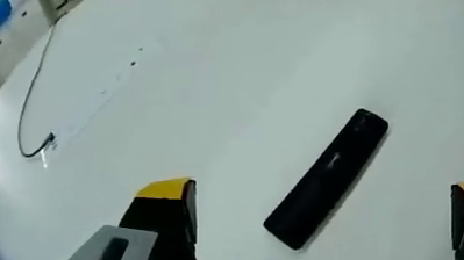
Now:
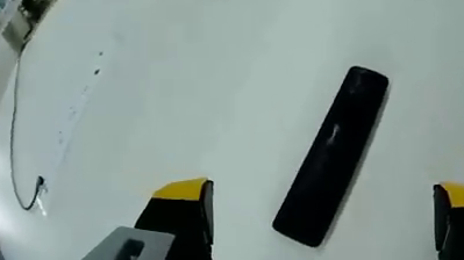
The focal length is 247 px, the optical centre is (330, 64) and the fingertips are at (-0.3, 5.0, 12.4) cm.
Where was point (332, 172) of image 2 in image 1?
[325, 190]
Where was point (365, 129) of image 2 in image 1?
[362, 160]
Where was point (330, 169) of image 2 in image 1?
[325, 187]
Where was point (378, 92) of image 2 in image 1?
[378, 132]
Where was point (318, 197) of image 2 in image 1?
[308, 208]
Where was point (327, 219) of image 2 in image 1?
[313, 228]
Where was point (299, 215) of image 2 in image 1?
[288, 219]
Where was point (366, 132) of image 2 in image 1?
[362, 164]
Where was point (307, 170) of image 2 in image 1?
[305, 184]
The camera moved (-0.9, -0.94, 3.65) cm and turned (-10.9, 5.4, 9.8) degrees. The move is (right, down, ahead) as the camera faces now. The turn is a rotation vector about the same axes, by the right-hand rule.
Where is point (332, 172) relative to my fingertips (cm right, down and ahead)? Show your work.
Match in image 1: (325, 190)
Lens distortion: too large to triangulate
Depth ≈ 16.6 cm
Right of the camera ≈ 0.1 cm
Down from the camera ≈ 7.8 cm
From the fingertips = (right, down, depth) - fingertips = (0.1, 7.8, 16.6) - (-0.3, 5.0, 12.4) = (0.4, 2.8, 4.2) cm
Between the fingers? no
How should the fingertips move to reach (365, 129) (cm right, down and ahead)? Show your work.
Match in image 1: (362, 160)
Lens distortion: too large to triangulate
Depth ≈ 18.6 cm
Right of the camera ≈ 2.8 cm
Down from the camera ≈ 5.1 cm
From the fingertips = (right, down, depth) - fingertips = (2.8, 5.1, 18.6) - (-0.3, 5.0, 12.4) = (3.1, 0.1, 6.2) cm
Between the fingers? no
